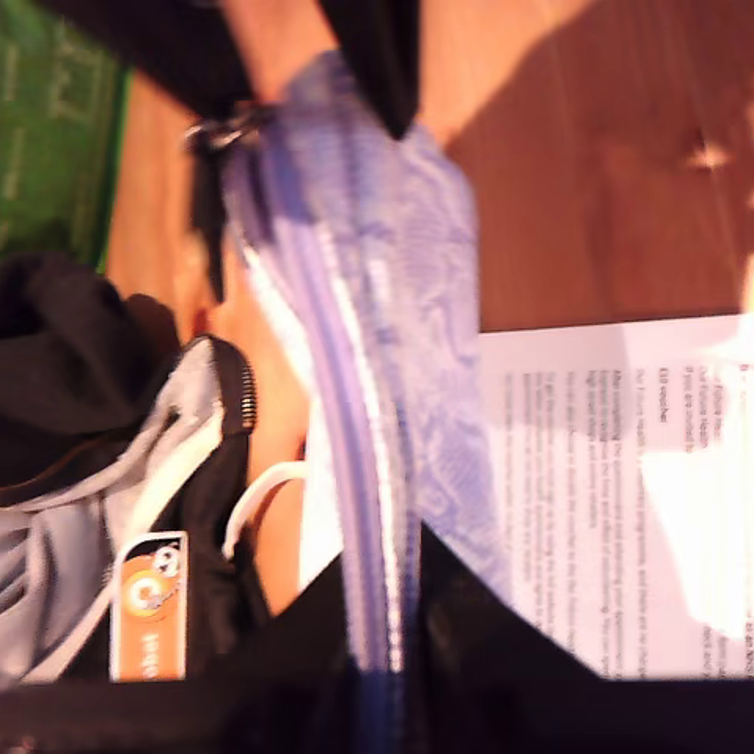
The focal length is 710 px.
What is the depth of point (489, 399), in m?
0.291
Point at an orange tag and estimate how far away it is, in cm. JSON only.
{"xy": [151, 566], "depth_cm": 37.3}
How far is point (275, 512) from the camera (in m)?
0.352
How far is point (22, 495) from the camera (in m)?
0.366
